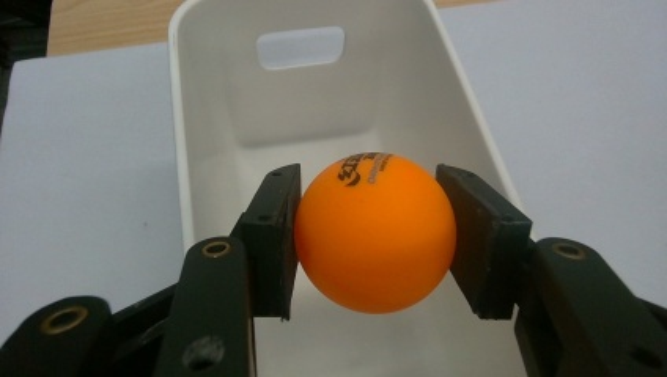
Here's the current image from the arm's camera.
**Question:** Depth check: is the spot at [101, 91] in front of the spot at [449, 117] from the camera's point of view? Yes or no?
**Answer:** No

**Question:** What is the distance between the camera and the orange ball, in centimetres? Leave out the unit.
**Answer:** 7.7

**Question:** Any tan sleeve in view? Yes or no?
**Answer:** No

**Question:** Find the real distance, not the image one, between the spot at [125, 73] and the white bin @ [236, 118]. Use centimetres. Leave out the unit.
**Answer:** 10.6

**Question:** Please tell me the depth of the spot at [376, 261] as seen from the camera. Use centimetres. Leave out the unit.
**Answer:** 7.7

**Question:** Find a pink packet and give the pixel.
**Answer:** Can't see any pink packet

